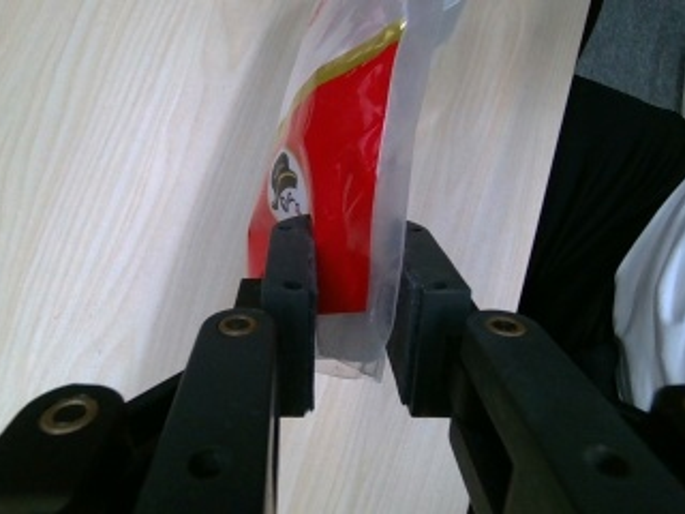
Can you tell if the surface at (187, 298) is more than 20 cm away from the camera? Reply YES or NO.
YES
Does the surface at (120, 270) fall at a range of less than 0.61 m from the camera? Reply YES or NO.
YES
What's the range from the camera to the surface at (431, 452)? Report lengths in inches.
Measured from the camera, the surface at (431, 452) is 11.6 in away.
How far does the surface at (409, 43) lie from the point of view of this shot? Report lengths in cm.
Along the camera's viewing axis, the surface at (409, 43) is 9.6 cm out.
